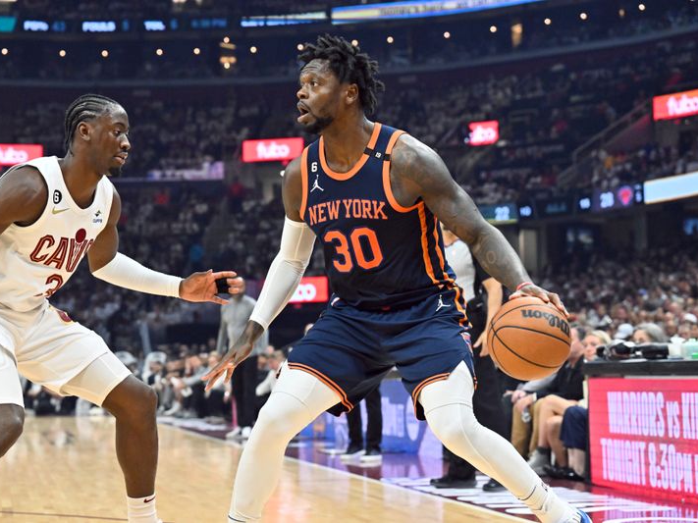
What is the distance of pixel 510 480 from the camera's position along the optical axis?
3805 mm

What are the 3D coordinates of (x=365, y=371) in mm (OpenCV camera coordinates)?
(71, 466, 4107)

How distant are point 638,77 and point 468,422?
31291 mm

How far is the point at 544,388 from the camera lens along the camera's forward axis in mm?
8320

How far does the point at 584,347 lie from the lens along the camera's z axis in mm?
8389

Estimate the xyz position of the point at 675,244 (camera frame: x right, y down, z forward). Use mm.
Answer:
(8885, -454, 26475)

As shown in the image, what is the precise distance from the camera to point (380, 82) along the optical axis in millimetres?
4347

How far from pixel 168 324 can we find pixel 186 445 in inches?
627

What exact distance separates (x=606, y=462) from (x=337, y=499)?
79.4 inches

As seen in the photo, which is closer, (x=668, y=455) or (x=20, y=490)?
(x=668, y=455)

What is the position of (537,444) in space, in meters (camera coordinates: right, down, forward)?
(1.56, 1.51, 8.05)

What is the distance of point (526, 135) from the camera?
111 feet

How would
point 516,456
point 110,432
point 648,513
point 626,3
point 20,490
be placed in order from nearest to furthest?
1. point 516,456
2. point 648,513
3. point 20,490
4. point 110,432
5. point 626,3

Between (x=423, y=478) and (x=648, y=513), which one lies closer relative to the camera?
(x=648, y=513)

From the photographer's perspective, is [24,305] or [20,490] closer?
[24,305]

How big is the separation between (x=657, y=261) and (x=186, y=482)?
806 inches

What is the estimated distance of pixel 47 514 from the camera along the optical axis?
6302mm

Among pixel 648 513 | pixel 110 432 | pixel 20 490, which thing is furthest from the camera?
pixel 110 432

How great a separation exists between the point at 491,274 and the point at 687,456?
307 centimetres

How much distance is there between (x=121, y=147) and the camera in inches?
176

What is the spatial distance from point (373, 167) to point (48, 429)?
533 inches

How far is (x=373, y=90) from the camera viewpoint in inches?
171

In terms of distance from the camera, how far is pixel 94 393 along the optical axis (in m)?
4.47
